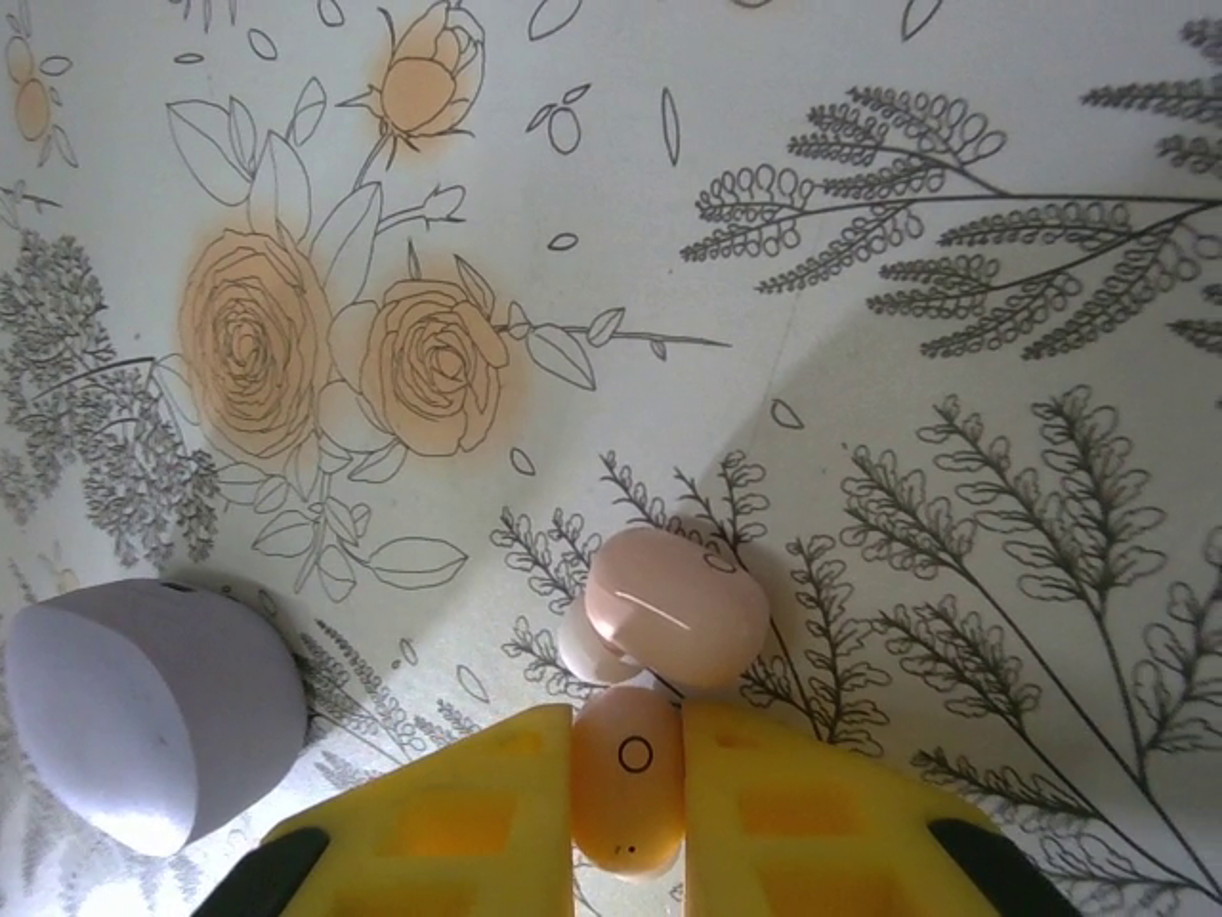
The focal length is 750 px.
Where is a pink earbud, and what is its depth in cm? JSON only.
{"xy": [627, 780], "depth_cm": 8.5}
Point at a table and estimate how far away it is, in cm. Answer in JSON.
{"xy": [955, 287], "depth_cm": 7.5}
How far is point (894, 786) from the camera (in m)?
0.069
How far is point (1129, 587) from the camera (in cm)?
7.1
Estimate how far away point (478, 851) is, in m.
0.071
